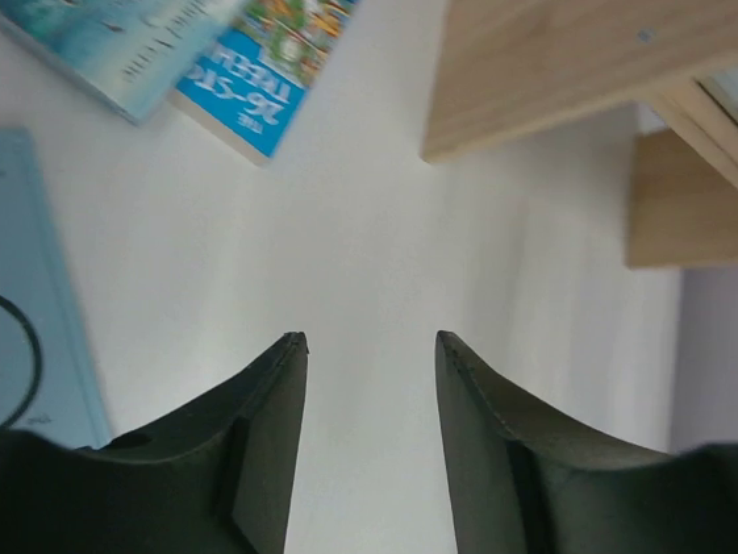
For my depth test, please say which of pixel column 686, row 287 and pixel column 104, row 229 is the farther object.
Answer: Pixel column 686, row 287.
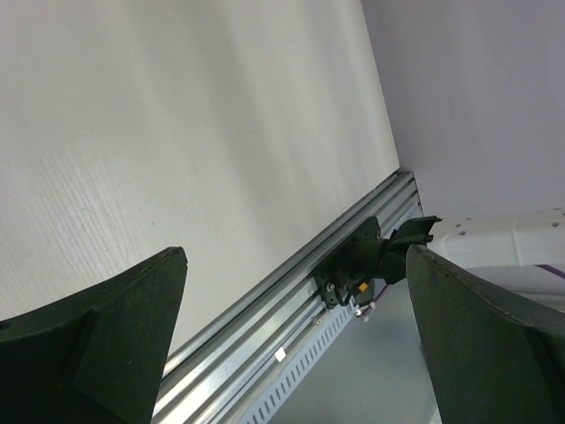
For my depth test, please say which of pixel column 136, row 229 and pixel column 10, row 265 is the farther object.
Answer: Pixel column 136, row 229.
